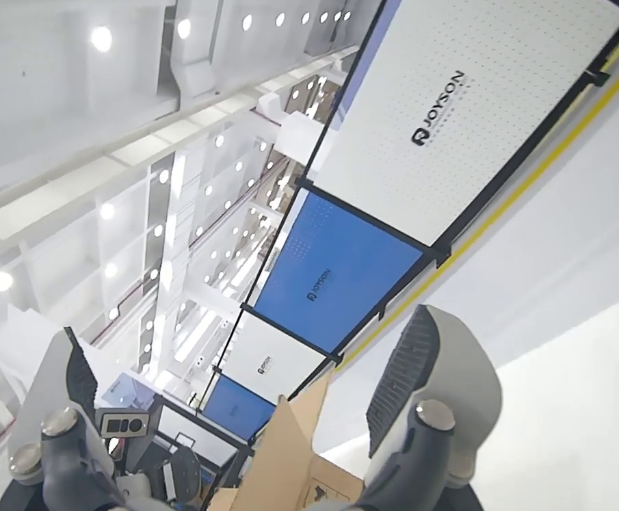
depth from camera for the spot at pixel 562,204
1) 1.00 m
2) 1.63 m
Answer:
2
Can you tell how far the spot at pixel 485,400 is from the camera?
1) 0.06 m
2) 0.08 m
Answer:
2
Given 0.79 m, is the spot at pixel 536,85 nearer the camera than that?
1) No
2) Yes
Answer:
1
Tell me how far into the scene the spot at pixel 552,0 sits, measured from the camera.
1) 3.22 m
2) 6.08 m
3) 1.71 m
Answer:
3
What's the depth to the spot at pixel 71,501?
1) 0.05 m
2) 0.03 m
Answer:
1
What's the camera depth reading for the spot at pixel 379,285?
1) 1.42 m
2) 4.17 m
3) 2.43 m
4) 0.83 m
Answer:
3
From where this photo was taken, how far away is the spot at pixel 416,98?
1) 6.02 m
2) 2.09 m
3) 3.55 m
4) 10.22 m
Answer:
2
